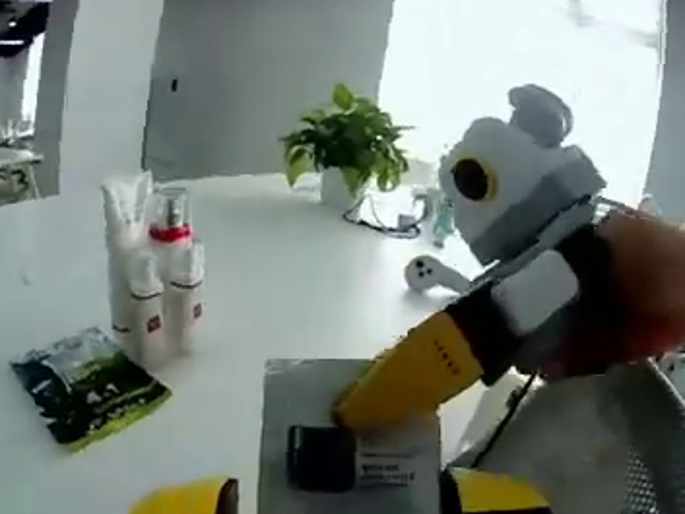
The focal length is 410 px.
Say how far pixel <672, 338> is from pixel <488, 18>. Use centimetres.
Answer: 260.9 centimetres or so.
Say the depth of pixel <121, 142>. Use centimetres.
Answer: Its depth is about 255.0 centimetres.
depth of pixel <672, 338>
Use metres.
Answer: Pixel <672, 338> sits about 0.145 metres away.
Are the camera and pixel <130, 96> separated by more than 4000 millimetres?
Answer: No
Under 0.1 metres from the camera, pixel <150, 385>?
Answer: No
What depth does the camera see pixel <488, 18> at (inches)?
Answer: Maybe 83.6 inches.
